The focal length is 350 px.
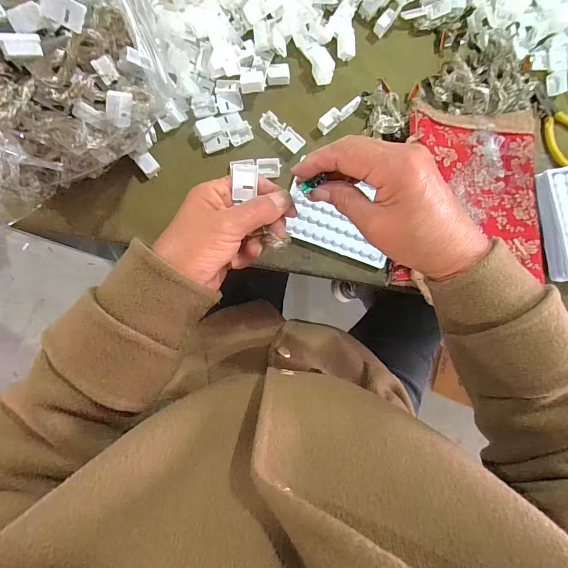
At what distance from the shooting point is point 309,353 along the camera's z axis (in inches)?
16.06

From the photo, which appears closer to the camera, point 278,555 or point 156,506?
point 278,555

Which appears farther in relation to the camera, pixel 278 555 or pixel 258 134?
pixel 258 134

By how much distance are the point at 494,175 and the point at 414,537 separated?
39.1 centimetres

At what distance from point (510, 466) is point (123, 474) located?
0.897 ft

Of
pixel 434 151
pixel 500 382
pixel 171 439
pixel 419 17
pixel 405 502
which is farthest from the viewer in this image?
pixel 419 17

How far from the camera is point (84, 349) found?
0.762ft

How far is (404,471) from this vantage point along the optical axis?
195 mm

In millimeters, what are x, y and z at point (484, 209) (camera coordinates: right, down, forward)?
(233, -87, 406)

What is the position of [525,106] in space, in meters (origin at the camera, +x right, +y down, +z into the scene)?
(0.293, -0.216, 0.423)

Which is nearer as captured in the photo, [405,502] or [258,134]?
[405,502]

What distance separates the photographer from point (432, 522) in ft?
0.564

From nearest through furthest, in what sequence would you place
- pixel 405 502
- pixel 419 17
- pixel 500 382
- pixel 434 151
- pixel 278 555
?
pixel 278 555 < pixel 405 502 < pixel 500 382 < pixel 434 151 < pixel 419 17

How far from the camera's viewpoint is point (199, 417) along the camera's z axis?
0.239 meters

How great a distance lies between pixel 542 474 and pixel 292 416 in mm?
182

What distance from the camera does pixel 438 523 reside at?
17.1cm

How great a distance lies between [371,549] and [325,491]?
68 mm

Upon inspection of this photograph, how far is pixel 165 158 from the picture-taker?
0.385 metres

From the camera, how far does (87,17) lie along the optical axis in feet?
0.893

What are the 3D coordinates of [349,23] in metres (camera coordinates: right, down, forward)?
(0.077, -0.303, 0.407)

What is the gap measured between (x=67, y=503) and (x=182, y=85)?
1.253 feet

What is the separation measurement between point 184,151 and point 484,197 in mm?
348

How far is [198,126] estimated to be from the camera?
37.5cm
